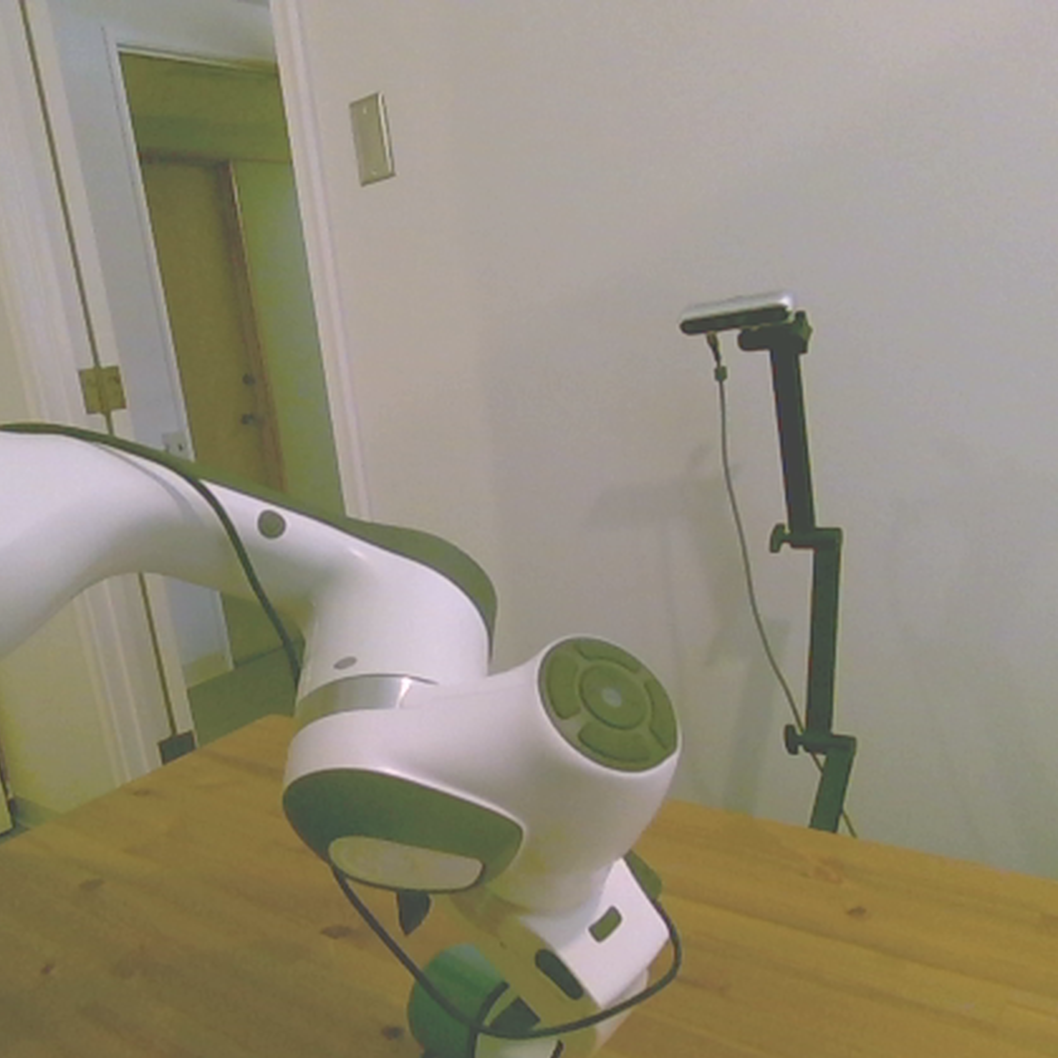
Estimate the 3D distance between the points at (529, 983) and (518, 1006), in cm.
5.0
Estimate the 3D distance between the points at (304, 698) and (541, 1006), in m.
0.250
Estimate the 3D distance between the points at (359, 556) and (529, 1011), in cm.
31.1
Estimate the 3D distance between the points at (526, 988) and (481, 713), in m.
0.237
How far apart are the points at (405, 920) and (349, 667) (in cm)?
29.5
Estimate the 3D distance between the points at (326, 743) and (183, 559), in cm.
11.6
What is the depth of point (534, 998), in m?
0.579
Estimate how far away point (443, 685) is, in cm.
44.4
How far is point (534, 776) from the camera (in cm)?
42.2
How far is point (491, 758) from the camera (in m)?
0.424
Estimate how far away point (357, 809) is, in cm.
42.5
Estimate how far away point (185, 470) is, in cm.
45.9
